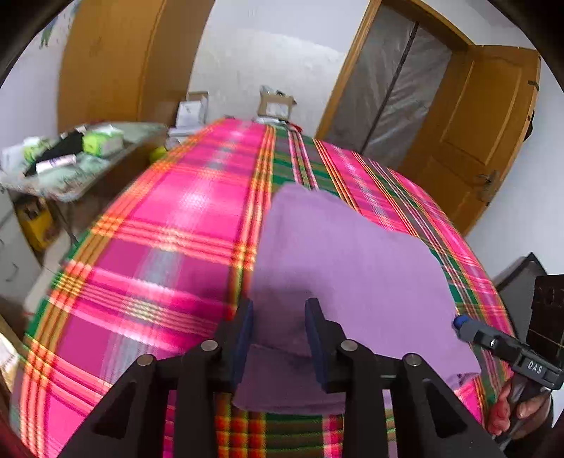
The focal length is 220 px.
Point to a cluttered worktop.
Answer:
(88, 159)

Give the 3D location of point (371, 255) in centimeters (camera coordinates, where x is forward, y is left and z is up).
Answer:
(18.5, -8.3, -0.8)

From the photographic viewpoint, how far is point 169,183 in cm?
23.4

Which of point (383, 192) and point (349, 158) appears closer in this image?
point (383, 192)

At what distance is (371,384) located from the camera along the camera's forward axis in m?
0.054

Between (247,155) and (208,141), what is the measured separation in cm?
9.1

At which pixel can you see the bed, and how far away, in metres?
[169,226], 0.184 metres

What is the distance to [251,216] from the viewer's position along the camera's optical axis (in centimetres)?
23.1

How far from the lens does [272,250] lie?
0.548ft

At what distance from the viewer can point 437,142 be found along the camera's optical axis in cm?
111.0

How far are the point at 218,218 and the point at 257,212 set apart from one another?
0.155 ft

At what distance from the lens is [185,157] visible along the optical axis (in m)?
0.294

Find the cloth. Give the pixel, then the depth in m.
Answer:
(345, 268), 0.165 m

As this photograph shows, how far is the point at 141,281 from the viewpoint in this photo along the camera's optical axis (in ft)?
0.445

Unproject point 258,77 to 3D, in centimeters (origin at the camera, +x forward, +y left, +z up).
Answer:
(107.0, 13.8, 109.0)

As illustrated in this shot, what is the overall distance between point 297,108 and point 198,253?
1.391 meters

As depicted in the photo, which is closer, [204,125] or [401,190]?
[401,190]

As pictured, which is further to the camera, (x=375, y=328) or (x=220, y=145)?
(x=220, y=145)

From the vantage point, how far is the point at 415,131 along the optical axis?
1400mm

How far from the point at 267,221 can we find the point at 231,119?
0.510 m
